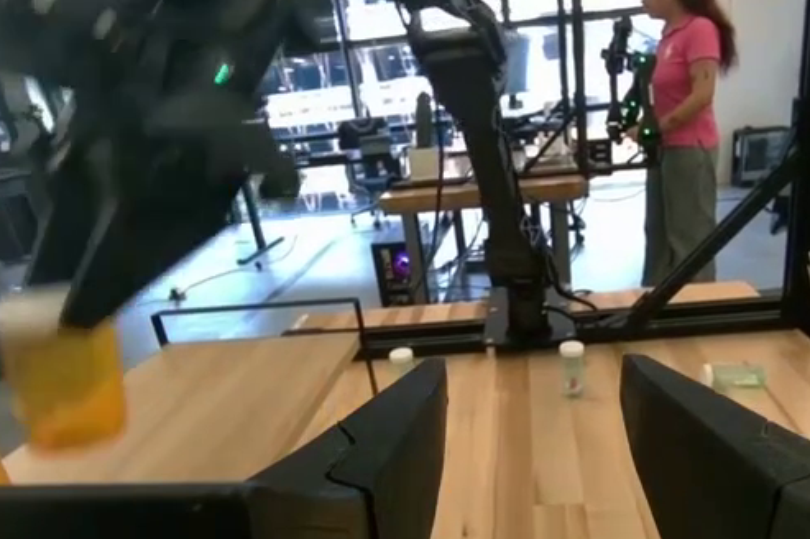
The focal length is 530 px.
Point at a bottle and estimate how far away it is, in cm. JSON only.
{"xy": [570, 349], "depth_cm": 60.8}
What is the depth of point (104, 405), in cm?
24.0
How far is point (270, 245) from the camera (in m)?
4.291
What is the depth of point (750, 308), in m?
0.747
